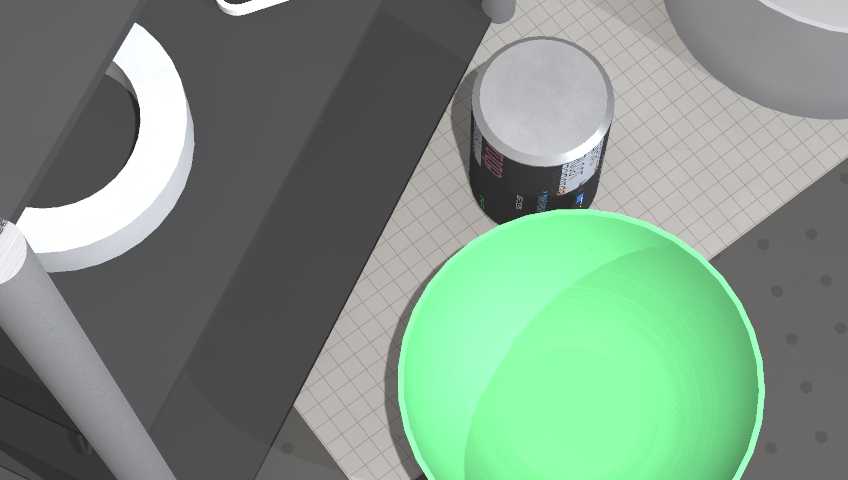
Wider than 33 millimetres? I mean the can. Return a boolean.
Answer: true
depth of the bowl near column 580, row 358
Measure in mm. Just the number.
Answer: 1008
